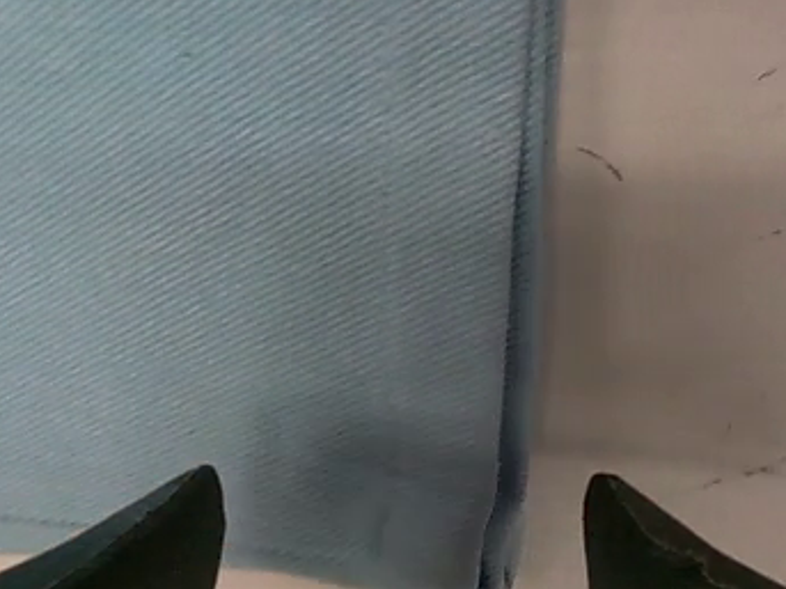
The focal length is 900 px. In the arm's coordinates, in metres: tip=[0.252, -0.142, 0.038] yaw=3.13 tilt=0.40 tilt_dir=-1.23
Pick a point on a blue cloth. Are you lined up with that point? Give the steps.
Blue cloth: pixel (124, 147)
Spot straight below the gripper: (418, 438)
Gap right in the picture ≈ -0.049 m
Gap up in the picture ≈ 0.051 m
Picture right, in the arm's axes = (cos(yaw), sin(yaw)) = (cos(3.13), sin(3.13)) = (-1.000, 0.012)
Picture up, in the arm's axes = (-sin(yaw), cos(yaw)) = (-0.012, -1.000)
Move = gap right × picture right + gap up × picture up = -0.049 × (-1.000, 0.012) + 0.051 × (-0.012, -1.000) = (0.048, -0.052) m
Goal = tip + move = (0.252, -0.142) + (0.048, -0.052) = (0.300, -0.194) m
Length of the move = √(0.048² + (-0.052)²) = 0.071 m
Lined up (within 0.02 m)? 0.071 ≥ 0.02, so no
